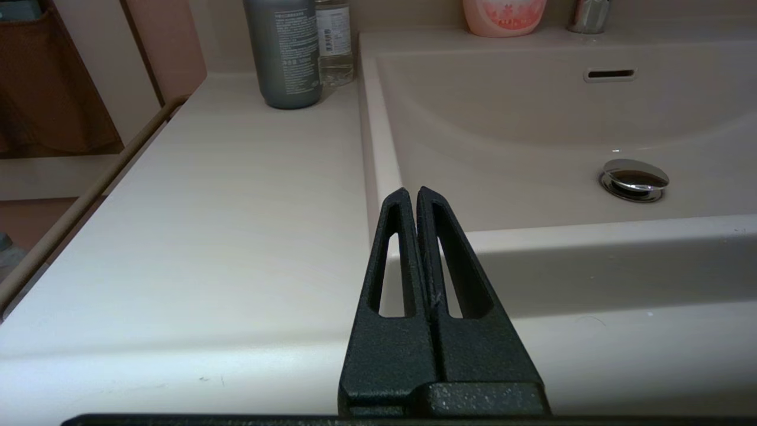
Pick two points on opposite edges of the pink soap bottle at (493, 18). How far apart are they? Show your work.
True size ≈ 9.6 cm
Opposite edges: (466, 18), (540, 18)
Size in pixels = 540 − 466 = 74 px
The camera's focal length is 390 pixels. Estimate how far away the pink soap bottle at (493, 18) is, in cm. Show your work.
Distance = focal length × true size / size in pixels = 390 × 9.6 / 74 = 50.6 cm
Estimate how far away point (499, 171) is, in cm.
45.1
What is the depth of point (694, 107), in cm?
48.7
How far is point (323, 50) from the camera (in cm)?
48.8
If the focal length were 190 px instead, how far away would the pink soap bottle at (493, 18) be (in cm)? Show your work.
Distance = focal length × true size / size in pixels = 190 × 9.6 / 74 = 24.6 cm
